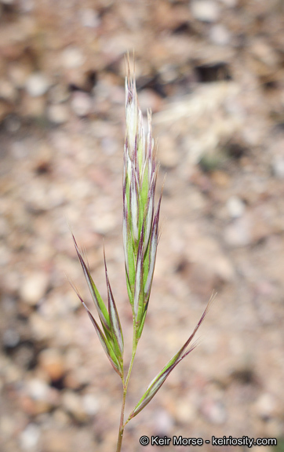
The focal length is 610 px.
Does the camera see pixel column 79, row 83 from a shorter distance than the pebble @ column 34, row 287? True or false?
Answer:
false
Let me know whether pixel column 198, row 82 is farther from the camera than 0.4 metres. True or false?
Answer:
false
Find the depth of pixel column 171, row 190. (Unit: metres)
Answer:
Approximately 0.237 metres.
